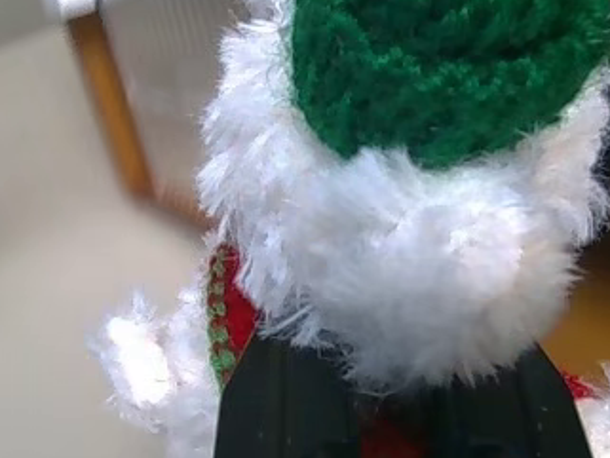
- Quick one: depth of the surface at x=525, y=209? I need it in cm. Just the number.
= 7.0
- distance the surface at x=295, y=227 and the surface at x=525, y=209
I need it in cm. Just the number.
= 2.3
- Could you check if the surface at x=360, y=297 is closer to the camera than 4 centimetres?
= No
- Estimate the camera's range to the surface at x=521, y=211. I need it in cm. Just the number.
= 7.0
